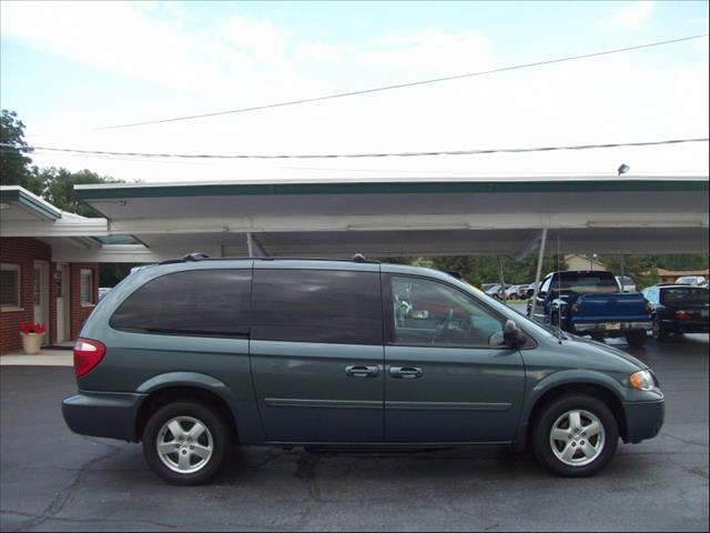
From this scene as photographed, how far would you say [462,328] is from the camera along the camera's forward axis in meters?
4.99

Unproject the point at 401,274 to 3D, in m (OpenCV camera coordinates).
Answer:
(0.39, 0.07, 5.15)

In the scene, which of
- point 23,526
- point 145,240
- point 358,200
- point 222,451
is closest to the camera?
point 23,526

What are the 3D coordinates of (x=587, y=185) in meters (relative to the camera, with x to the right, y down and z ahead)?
(4.26, -1.48, 11.21)

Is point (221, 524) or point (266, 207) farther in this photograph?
point (266, 207)

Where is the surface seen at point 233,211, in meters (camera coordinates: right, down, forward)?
(-2.56, -1.16, 12.87)

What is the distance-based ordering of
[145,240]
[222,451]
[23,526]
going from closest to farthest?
[23,526]
[222,451]
[145,240]

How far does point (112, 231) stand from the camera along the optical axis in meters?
13.6

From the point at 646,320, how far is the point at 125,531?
23.3ft

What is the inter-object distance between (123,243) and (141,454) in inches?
554

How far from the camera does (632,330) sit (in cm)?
817

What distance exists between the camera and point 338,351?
15.9 feet

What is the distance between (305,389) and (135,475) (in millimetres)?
1732

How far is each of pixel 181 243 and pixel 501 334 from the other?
1247 cm

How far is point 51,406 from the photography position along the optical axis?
8.38m

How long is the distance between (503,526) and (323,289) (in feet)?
7.30

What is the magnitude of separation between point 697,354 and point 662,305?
276 cm

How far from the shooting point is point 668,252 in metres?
8.46

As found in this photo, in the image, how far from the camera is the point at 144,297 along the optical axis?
5125 millimetres

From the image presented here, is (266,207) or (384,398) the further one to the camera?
(266,207)

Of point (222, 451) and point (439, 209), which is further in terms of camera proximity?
point (439, 209)

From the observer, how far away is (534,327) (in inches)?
201

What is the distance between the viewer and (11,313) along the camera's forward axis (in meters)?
14.9
